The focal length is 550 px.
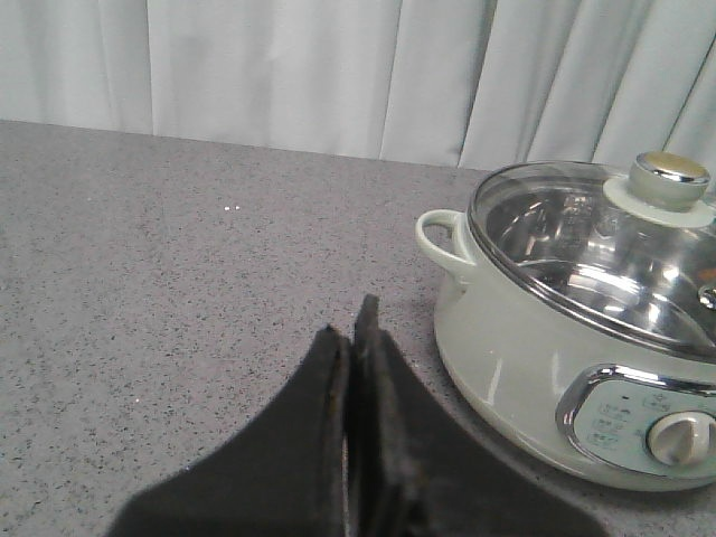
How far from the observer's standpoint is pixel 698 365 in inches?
11.58

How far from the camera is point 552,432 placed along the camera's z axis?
1.130ft

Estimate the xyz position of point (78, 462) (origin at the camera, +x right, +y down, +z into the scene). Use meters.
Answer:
(-0.176, 0.138, 0.348)

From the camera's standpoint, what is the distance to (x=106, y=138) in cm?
75.8

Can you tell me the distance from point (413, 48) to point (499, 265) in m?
0.443

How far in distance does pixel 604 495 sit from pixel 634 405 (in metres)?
0.098

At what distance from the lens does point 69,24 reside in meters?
0.686

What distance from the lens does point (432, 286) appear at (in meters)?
0.547

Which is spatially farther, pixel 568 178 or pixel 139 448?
pixel 568 178

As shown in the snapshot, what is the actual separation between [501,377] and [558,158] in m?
0.530

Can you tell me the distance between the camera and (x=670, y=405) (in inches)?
11.79

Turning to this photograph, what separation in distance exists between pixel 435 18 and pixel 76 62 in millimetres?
463

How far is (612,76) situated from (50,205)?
71.2cm

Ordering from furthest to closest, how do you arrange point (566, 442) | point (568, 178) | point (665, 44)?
point (665, 44) → point (568, 178) → point (566, 442)

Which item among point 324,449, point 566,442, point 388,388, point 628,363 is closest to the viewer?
point 324,449

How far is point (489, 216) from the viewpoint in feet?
1.355

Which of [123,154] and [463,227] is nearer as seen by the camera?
[463,227]

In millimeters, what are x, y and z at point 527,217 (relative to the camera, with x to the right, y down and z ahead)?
(145, -23, 472)

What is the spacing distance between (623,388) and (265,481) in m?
0.293

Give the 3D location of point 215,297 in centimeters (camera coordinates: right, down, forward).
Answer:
(-13.0, 4.8, 49.8)

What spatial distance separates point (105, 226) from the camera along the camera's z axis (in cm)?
57.5

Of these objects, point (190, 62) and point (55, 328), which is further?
point (190, 62)

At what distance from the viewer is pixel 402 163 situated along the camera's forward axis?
79.8 cm
